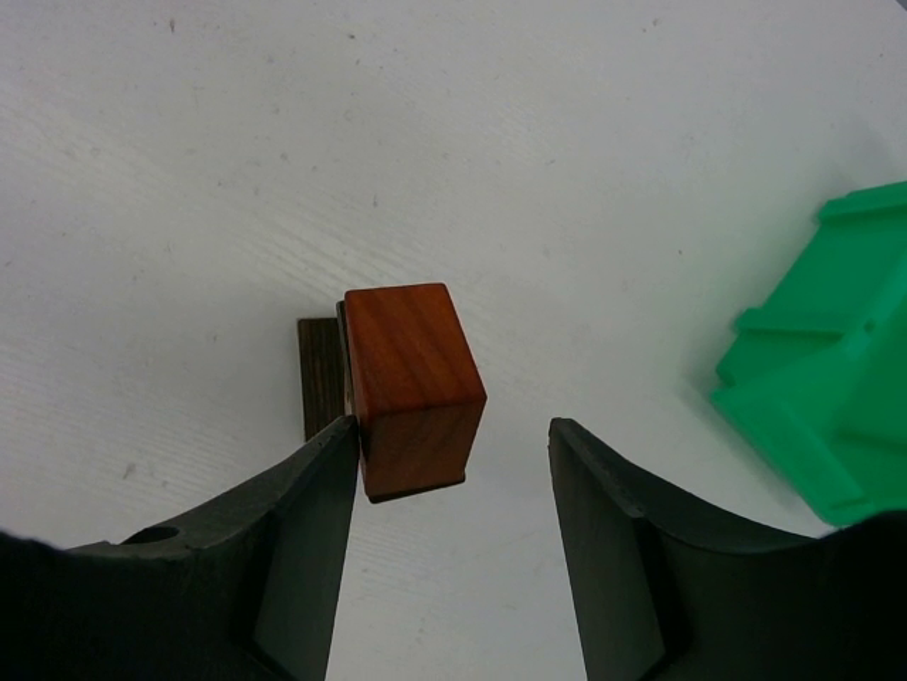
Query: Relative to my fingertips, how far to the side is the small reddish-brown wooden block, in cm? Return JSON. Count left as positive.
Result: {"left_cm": 0.9}
